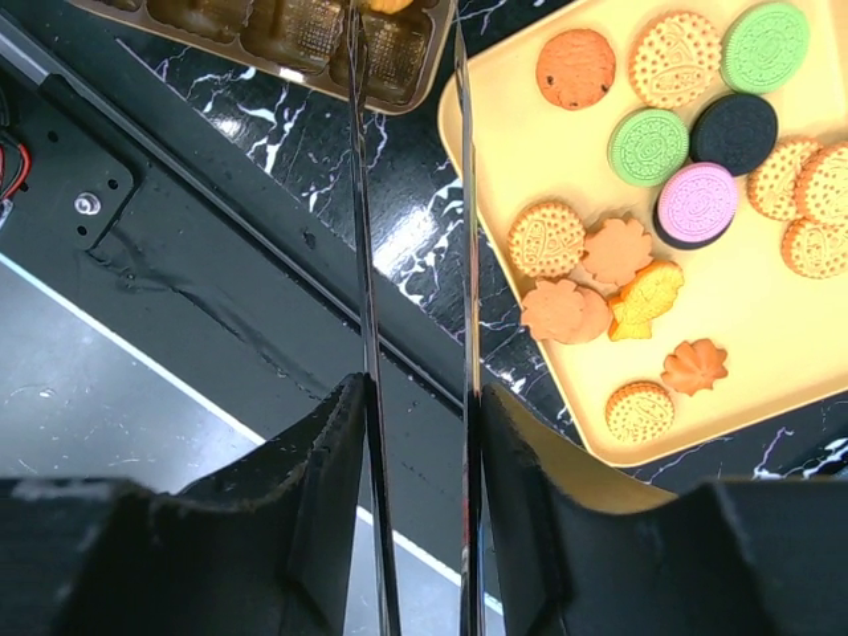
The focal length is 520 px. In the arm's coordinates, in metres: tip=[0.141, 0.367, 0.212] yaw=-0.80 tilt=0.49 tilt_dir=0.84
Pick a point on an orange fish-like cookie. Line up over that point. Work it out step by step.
Orange fish-like cookie: at (649, 297)
Spot straight below the gripper: (437, 238)
Error right in the picture ≈ 0.135 m
Error up in the picture ≈ -0.035 m
Picture right, in the arm's axes = (cos(yaw), sin(yaw)) = (cos(-0.80), sin(-0.80)) = (0.697, -0.717)
Picture up, in the arm's axes = (-sin(yaw), cos(yaw)) = (0.717, 0.697)
Move = error right × picture right + error up × picture up = 0.135 × (0.697, -0.717) + (-0.035) × (0.717, 0.697) = (0.069, -0.121) m
New position = tip + move = (0.141, 0.367) + (0.069, -0.121) = (0.210, 0.246) m
Distance to move = √(0.069² + (-0.121)²) = 0.139 m
Lined up already (within 0.02 m)? 0.139 ≥ 0.02, so no
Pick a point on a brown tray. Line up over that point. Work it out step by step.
Brown tray: at (289, 39)
Spot straight below the gripper: (437, 238)
Error right in the picture ≈ -0.074 m
Error up in the picture ≈ 0.111 m
Picture right, in the arm's axes = (cos(yaw), sin(yaw)) = (cos(-0.80), sin(-0.80)) = (0.697, -0.717)
Picture up, in the arm's axes = (-sin(yaw), cos(yaw)) = (0.717, 0.697)
Move = error right × picture right + error up × picture up = -0.074 × (0.697, -0.717) + 0.111 × (0.717, 0.697) = (0.028, 0.130) m
New position = tip + move = (0.141, 0.367) + (0.028, 0.130) = (0.169, 0.497) m
Distance to move = √(0.028² + 0.130²) = 0.133 m
Lined up already (within 0.02 m)? 0.133 ≥ 0.02, so no
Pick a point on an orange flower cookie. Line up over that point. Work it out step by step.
Orange flower cookie: at (696, 365)
Spot straight below the gripper: (437, 238)
Error right in the picture ≈ 0.177 m
Error up in the picture ≈ -0.087 m
Picture right, in the arm's axes = (cos(yaw), sin(yaw)) = (cos(-0.80), sin(-0.80)) = (0.697, -0.717)
Picture up, in the arm's axes = (-sin(yaw), cos(yaw)) = (0.717, 0.697)
Move = error right × picture right + error up × picture up = 0.177 × (0.697, -0.717) + (-0.087) × (0.717, 0.697) = (0.061, -0.188) m
New position = tip + move = (0.141, 0.367) + (0.061, -0.188) = (0.202, 0.179) m
Distance to move = √(0.061² + (-0.188)²) = 0.198 m
Lined up already (within 0.02 m)? 0.198 ≥ 0.02, so no
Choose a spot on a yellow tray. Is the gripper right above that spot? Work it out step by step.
Yellow tray: at (778, 321)
Spot straight below the gripper: (437, 238)
Error right in the picture ≈ 0.232 m
Error up in the picture ≈ -0.058 m
Picture right, in the arm's axes = (cos(yaw), sin(yaw)) = (cos(-0.80), sin(-0.80)) = (0.697, -0.717)
Picture up, in the arm's axes = (-sin(yaw), cos(yaw)) = (0.717, 0.697)
Move = error right × picture right + error up × picture up = 0.232 × (0.697, -0.717) + (-0.058) × (0.717, 0.697) = (0.120, -0.207) m
New position = tip + move = (0.141, 0.367) + (0.120, -0.207) = (0.261, 0.160) m
Distance to move = √(0.120² + (-0.207)²) = 0.239 m
Lined up (within 0.02 m)? 0.239 ≥ 0.02, so no
